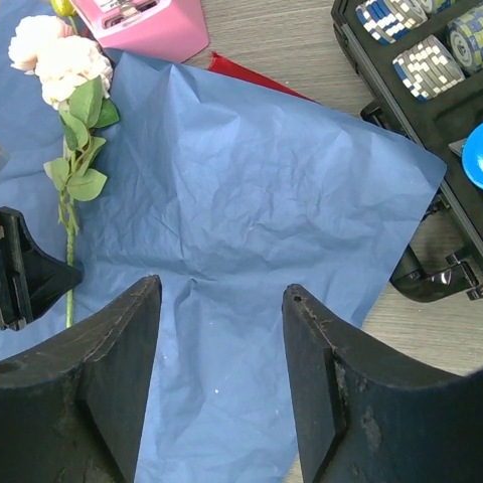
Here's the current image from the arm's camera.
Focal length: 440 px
Question: Suppose a robot drags the flower at pixel column 72, row 60 a little to the right. Relative to the image, is that toward the centre or away from the centre? Return JSON.
Answer: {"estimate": "toward the centre"}

Question: Going by the picture, should the flower at pixel column 72, row 60 be shifted left or right to make it more off-centre? Return JSON.
Answer: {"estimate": "left"}

